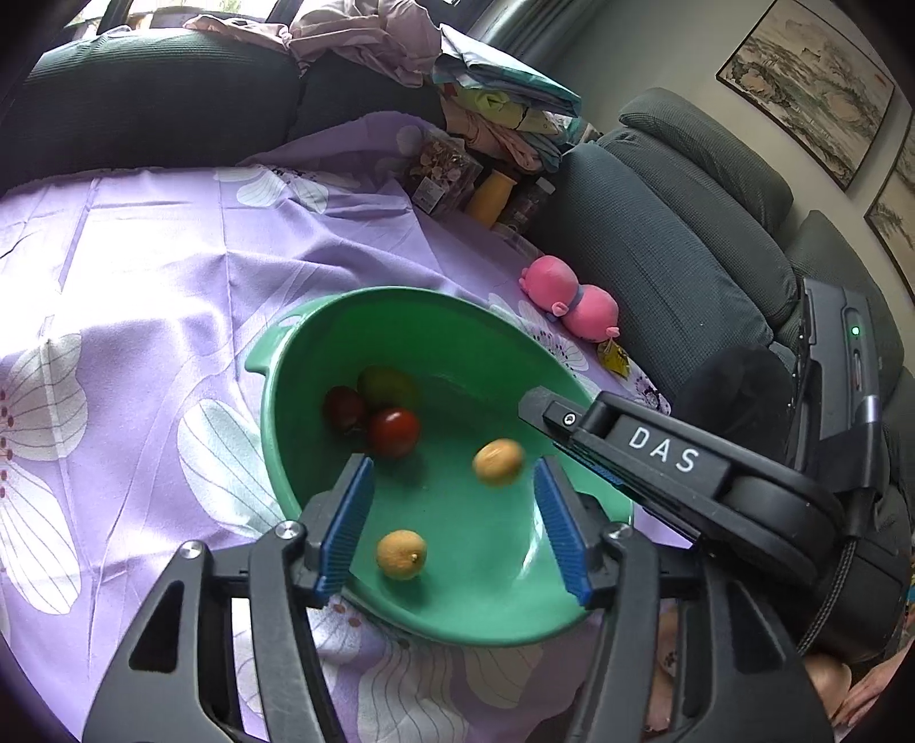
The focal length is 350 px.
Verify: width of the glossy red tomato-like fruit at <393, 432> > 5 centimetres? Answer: Nope
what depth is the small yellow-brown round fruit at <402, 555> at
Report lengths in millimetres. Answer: 145
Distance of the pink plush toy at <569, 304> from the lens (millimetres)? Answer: 520
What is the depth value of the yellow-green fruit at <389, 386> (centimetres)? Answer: 22.2
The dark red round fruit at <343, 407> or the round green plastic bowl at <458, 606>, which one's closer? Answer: round green plastic bowl
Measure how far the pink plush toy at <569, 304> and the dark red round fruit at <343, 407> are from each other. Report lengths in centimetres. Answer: 42.0
